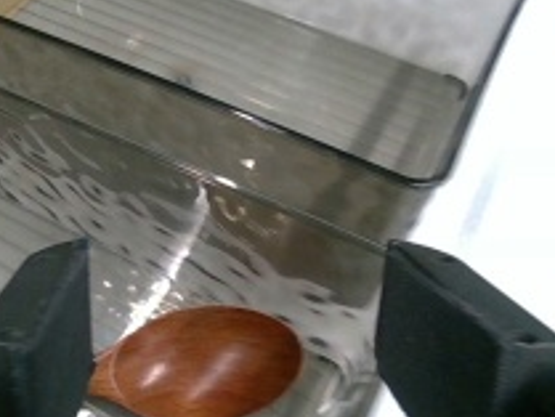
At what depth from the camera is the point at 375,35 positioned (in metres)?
0.325

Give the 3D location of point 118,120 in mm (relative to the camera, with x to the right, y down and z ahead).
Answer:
(-59, -32, 210)

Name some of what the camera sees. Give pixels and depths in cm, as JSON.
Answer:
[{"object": "wooden spoon", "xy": [200, 367], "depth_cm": 18.9}]

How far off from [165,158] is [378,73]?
17.8cm

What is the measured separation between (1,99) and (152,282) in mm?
91

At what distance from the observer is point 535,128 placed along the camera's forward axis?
11.95 inches

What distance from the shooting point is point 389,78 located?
0.317m

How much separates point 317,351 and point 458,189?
108 millimetres

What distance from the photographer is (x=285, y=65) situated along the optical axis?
0.315 meters

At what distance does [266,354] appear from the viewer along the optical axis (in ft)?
0.636

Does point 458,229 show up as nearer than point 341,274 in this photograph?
No

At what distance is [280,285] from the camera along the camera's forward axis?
0.637ft

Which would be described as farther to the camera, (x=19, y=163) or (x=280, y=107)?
(x=280, y=107)

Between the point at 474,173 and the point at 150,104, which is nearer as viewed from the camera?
the point at 150,104

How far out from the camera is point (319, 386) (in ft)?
0.697

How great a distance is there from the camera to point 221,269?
204 millimetres

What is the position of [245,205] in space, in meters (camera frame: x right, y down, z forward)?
(-0.010, -0.001, 0.172)

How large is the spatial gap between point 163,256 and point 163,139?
0.045m
